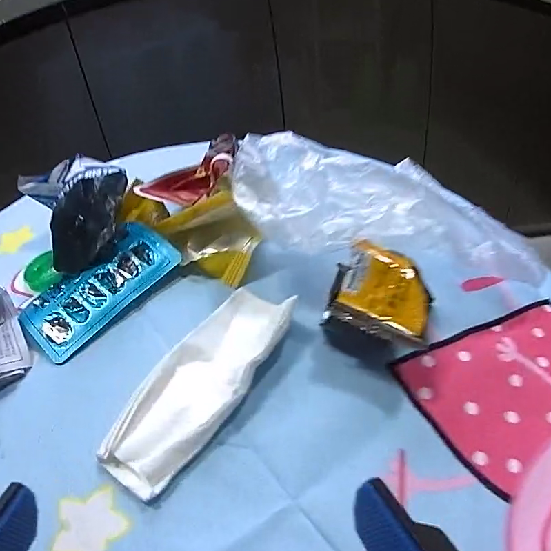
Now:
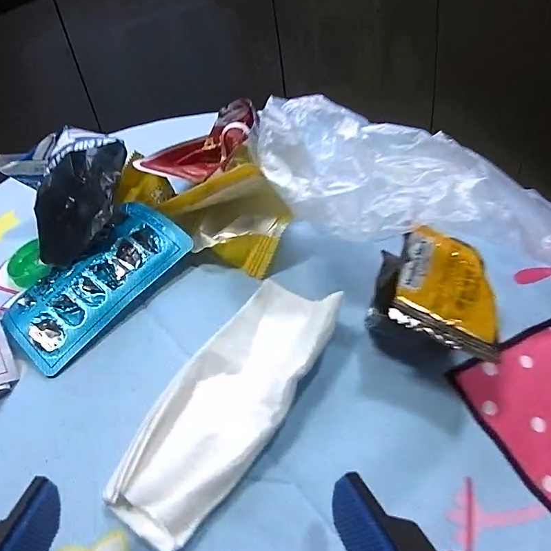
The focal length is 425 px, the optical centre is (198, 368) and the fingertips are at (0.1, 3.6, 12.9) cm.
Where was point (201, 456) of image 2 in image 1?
[176, 423]
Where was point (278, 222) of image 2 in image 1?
[252, 240]
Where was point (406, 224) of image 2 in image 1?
[347, 239]
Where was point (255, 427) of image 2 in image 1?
[219, 401]
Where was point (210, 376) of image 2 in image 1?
[188, 362]
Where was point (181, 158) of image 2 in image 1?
[175, 184]
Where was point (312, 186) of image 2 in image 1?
[273, 210]
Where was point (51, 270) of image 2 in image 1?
[62, 277]
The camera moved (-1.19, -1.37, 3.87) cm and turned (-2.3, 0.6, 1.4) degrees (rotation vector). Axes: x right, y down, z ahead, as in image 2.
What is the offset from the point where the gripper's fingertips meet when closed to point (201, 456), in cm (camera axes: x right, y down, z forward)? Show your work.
Same point in image 1: (176, 423)
Lens distortion: small
With the camera's turn undone = (176, 423) rotated by (2.3, -0.6, -1.4) degrees = (173, 406)
Parallax in y = 406 - 456 = -50 px
Pixels from centre = 406 - 368 = 38 px
Depth = (focal length * move down - pixels from centre * move ahead) / parallax = (425 * (-1.37) - 38 * 3.87) / (-50) = (-582.25 - 147.06) / (-50) = -729.31 / (-50) = 14.6 cm
Right of the camera = (x - centre x) * depth / focal length = (201 - 198) * 14.6 / 425 = 0.1 cm
Down from the camera = (y - centre y) * depth / focal length = (456 - 368) * 14.6 / 425 = 3.0 cm
Offset = (right, down, depth) - fingertips = (0.1, 3.0, 14.6) - (0.1, 3.6, 12.9) = (0.0, -0.6, 1.7) cm
Between the fingers? no
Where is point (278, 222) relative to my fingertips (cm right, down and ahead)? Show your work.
Same point in image 1: (252, 240)
Lens distortion: too large to triangulate
Depth ~ 18.9 cm
Right of the camera ~ 3.8 cm
Down from the camera ~ -6.9 cm
Offset = (right, down, depth) - fingertips = (3.8, -6.9, 18.9) - (0.1, 3.6, 12.9) = (3.7, -10.5, 6.0) cm
Between the fingers? no
